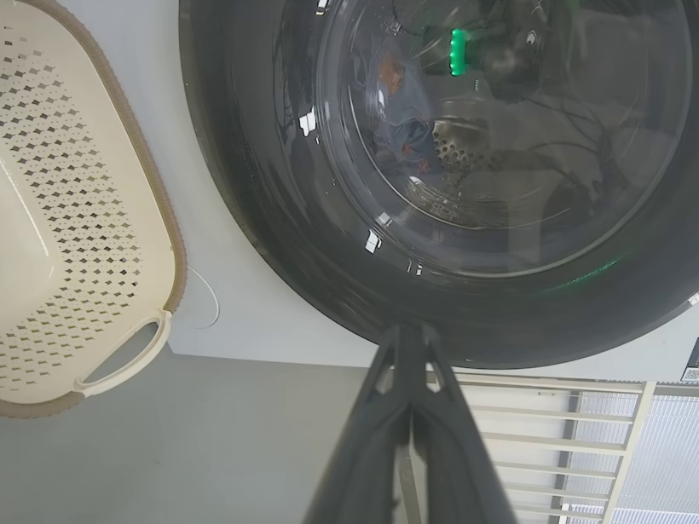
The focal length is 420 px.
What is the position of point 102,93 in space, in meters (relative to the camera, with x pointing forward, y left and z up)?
(0.391, 0.208, 0.144)

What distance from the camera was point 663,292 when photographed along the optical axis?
1.003ft

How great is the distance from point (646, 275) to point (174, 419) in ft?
1.998

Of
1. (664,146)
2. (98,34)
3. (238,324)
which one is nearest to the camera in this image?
(664,146)

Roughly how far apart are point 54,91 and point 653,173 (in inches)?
19.62

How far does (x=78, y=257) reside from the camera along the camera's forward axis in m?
0.481

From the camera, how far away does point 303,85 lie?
0.347m

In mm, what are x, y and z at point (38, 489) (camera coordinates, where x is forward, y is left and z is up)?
(452, 301, -223)

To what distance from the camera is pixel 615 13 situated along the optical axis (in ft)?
0.875

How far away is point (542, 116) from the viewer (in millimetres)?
322

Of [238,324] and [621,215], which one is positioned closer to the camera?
[621,215]

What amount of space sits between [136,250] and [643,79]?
18.88 inches

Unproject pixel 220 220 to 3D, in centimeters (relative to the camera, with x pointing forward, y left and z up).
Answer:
(45.4, 12.8, 4.2)

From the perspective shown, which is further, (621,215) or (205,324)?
(205,324)

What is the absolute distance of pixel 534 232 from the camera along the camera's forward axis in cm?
35.4

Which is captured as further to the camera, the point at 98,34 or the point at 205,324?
the point at 205,324

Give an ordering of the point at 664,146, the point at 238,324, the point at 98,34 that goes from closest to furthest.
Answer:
the point at 664,146 → the point at 98,34 → the point at 238,324

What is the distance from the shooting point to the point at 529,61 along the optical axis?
313mm

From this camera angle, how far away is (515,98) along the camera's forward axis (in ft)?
1.078

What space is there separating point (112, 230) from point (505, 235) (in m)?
0.387

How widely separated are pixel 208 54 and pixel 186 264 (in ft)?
0.716

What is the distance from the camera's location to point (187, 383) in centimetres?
64.9

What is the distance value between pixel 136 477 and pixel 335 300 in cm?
37.5
